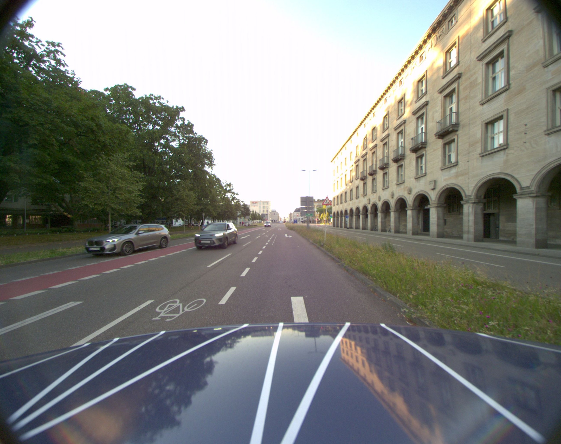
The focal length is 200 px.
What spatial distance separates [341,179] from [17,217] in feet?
235

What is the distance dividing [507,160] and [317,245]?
1383cm

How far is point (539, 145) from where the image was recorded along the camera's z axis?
11236 millimetres

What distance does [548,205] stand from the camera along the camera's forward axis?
539 inches

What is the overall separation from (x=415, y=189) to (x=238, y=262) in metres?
22.2

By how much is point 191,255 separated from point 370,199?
30786 mm

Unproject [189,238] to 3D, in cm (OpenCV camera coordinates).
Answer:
(-992, 158, 2131)

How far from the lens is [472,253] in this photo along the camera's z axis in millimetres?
11442

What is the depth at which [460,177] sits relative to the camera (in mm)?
16357

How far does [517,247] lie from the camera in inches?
487

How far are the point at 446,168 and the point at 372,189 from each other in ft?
49.2

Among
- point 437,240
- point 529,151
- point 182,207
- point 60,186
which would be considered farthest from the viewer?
point 182,207

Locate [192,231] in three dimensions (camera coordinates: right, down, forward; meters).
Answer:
(-15.39, 1.19, 33.98)

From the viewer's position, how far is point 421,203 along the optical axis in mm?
25631

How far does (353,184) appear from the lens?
137 ft

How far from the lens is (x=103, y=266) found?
818 cm

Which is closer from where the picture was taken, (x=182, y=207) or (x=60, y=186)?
(x=60, y=186)

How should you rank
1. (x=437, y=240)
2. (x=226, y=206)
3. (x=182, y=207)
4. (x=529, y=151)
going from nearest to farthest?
(x=529, y=151), (x=437, y=240), (x=182, y=207), (x=226, y=206)

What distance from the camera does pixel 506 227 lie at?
16039 mm

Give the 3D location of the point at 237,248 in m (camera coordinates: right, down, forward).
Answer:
(-2.77, 1.56, 12.46)

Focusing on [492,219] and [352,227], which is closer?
[492,219]

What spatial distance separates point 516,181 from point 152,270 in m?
20.6

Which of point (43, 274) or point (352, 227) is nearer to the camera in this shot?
point (43, 274)
